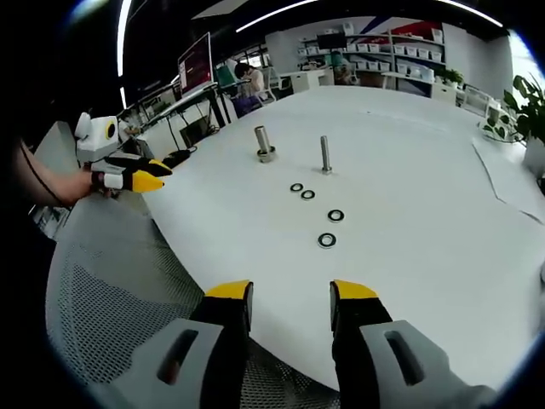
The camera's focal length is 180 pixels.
the spot at pixel <267, 329> z distance from camera: 13.1 centimetres
farther from camera (the spot at pixel <158, 198> vs the spot at pixel <283, 351>): the spot at pixel <158, 198>
depth of the spot at pixel <179, 135>: 183.5 centimetres
point-to-point distance the spot at pixel <335, 156>–the spot at pixel <179, 135>: 219.3 centimetres
